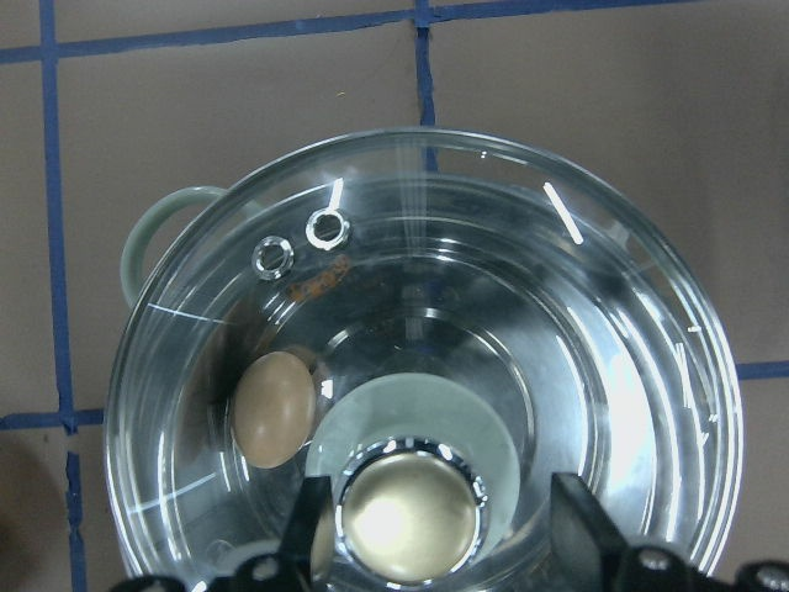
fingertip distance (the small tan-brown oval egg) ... 14 cm.
